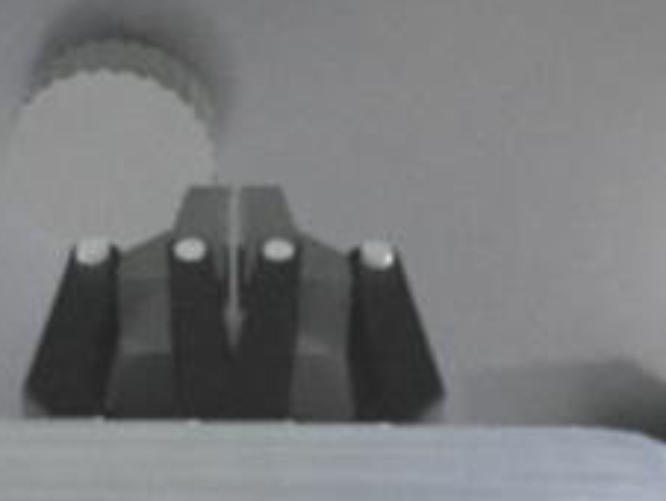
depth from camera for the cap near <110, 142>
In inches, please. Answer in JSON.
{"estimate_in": 8.4}
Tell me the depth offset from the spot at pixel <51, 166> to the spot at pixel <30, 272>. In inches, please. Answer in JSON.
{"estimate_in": 1.8}
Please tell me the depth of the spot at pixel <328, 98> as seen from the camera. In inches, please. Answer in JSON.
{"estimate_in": 9.4}
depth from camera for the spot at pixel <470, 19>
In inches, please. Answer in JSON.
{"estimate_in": 9.1}
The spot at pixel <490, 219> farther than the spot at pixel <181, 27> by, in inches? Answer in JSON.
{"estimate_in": 1.9}
